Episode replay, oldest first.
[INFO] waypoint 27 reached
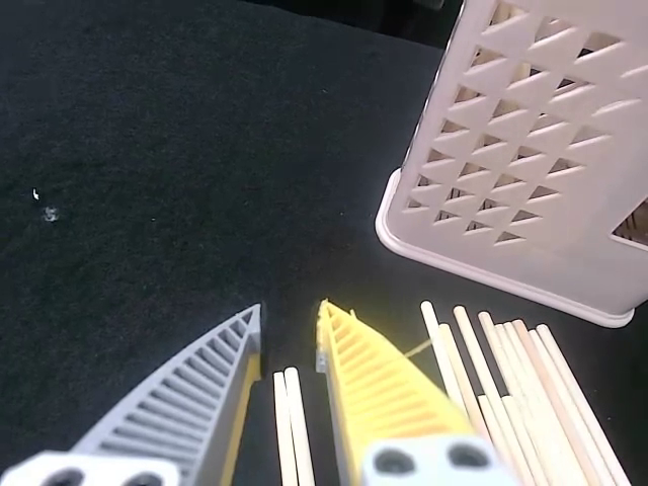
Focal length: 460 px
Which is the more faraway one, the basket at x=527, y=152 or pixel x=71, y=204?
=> pixel x=71, y=204
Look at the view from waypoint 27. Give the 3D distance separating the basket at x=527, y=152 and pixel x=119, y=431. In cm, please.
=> 17.1
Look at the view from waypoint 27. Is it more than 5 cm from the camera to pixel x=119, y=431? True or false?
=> true
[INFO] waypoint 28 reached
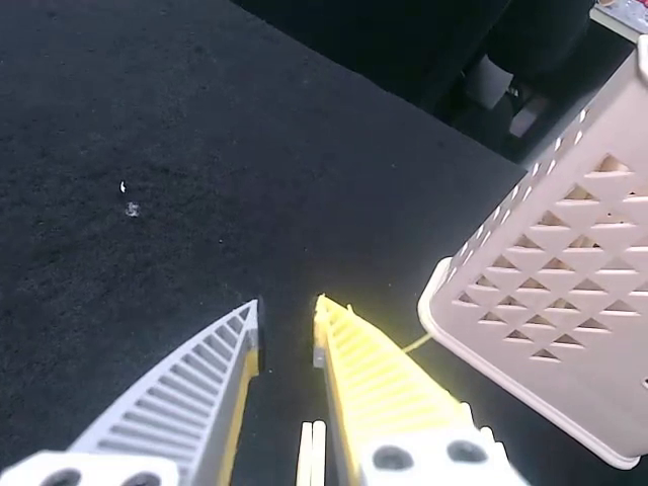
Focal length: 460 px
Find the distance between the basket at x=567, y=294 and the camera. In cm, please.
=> 20.6
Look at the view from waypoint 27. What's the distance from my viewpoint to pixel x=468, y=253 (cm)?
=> 23.6
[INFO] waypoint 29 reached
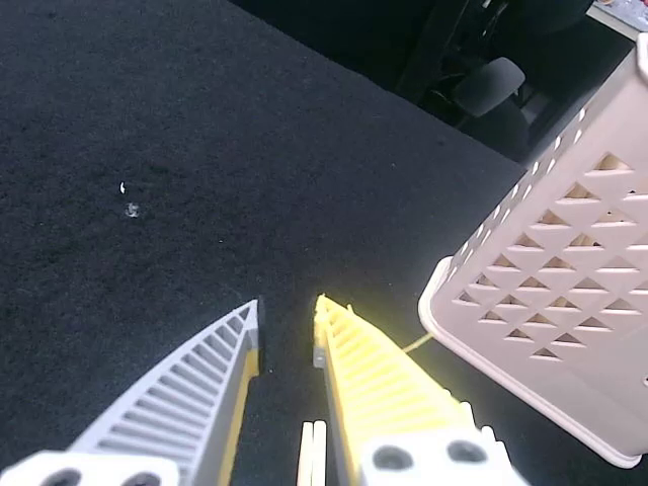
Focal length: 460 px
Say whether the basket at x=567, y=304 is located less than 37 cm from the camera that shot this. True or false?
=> true
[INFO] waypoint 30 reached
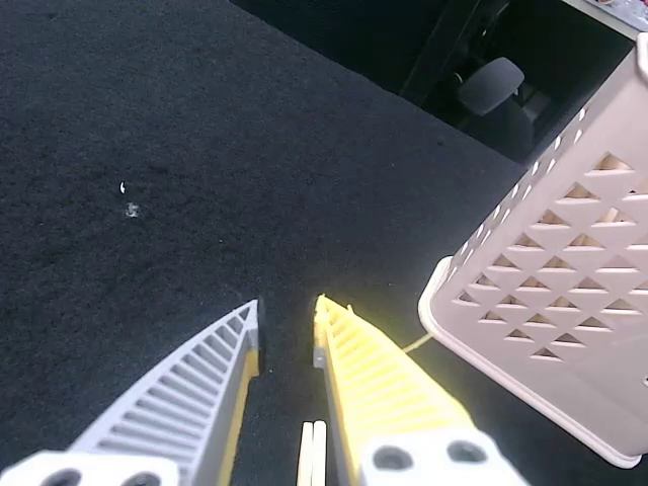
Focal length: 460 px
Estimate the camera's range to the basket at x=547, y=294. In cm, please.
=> 21.2
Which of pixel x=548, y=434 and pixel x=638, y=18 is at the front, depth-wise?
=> pixel x=548, y=434
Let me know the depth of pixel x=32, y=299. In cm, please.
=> 19.8
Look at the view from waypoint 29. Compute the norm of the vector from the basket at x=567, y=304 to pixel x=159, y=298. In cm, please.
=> 18.8
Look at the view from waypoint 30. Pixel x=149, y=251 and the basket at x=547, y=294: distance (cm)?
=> 19.2
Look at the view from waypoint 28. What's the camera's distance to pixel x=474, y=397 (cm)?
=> 24.3
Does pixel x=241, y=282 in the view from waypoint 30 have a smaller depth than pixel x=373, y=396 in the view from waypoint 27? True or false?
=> false
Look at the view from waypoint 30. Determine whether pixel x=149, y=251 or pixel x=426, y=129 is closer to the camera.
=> pixel x=149, y=251
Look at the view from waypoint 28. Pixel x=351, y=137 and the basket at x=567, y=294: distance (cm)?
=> 20.3
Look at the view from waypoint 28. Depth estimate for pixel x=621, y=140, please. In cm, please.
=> 16.6
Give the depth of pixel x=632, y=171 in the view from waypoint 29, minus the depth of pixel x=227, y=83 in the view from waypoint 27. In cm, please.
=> -15.3
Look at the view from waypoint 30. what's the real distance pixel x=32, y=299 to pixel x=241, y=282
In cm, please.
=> 9.2
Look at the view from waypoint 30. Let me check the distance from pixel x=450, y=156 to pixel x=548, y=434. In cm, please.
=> 22.8
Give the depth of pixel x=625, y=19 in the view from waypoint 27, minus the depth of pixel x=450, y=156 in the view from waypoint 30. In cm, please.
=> -24.8
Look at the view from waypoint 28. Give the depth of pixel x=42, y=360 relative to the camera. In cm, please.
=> 18.4
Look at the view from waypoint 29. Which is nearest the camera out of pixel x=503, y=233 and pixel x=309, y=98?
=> pixel x=503, y=233
